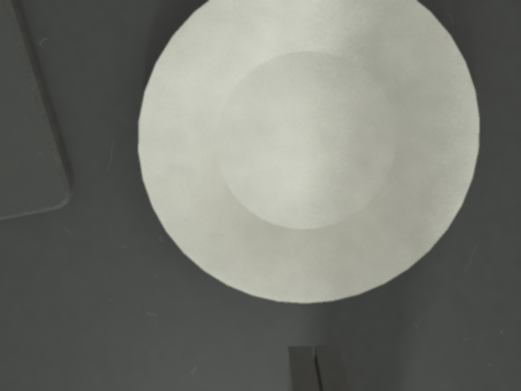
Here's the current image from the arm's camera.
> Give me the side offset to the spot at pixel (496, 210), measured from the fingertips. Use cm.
10.9cm right, more or less.
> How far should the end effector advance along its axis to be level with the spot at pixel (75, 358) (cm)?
15.6cm ahead.
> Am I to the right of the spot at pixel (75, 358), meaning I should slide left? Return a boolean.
True
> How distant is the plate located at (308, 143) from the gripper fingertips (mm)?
Around 154mm, I'd say.
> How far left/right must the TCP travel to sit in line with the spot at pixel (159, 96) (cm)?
It's 5.3cm left.
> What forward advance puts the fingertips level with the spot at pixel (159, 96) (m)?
0.139m.
